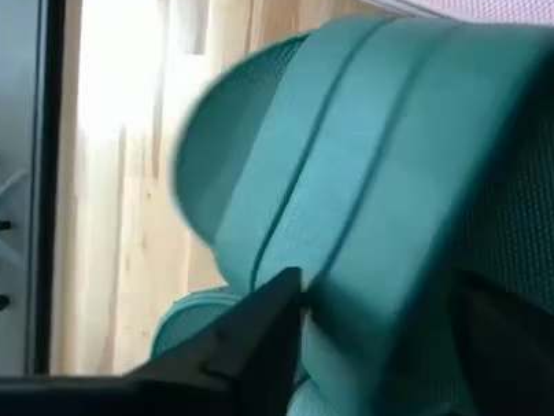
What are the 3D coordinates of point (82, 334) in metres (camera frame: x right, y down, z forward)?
(-0.196, 0.129, 0.485)

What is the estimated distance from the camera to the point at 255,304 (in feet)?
0.27

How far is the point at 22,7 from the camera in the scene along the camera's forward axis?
198.2 centimetres

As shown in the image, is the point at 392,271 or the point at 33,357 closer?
the point at 392,271

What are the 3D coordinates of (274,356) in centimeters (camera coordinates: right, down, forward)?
(0.0, 2.6, 7.8)

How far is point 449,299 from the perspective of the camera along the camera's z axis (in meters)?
0.10

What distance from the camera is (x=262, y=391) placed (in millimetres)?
70

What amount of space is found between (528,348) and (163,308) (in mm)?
394

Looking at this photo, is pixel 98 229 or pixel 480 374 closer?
pixel 480 374

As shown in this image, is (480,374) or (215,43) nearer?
(480,374)

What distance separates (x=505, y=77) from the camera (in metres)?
0.08

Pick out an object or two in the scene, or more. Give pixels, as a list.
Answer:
- teal slide (479, 224)

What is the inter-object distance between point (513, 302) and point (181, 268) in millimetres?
360

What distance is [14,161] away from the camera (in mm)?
2042

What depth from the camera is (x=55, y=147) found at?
1.608 ft

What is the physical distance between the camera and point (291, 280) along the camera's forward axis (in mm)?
96

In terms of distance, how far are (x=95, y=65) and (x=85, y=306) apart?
9.45 inches
